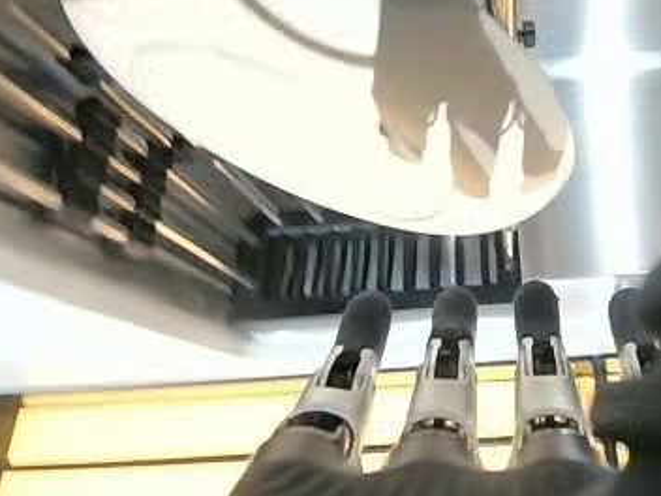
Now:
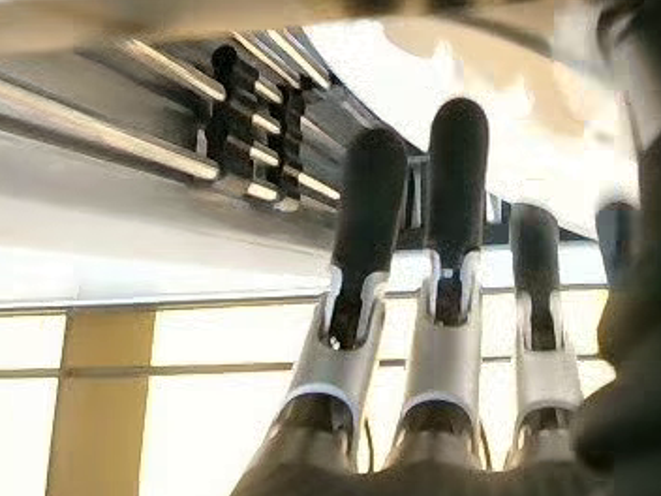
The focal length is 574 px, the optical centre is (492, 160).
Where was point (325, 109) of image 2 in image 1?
[197, 170]
